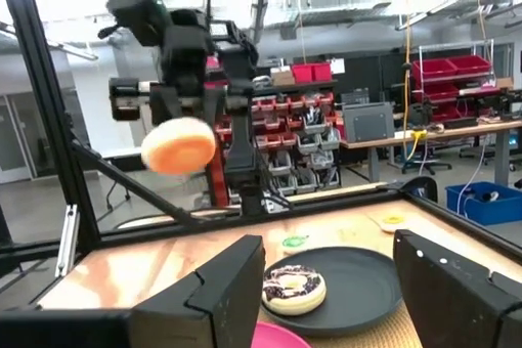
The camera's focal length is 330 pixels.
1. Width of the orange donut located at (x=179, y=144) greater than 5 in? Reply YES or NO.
NO
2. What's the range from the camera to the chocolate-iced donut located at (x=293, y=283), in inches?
The chocolate-iced donut located at (x=293, y=283) has a depth from the camera of 16.5 in.
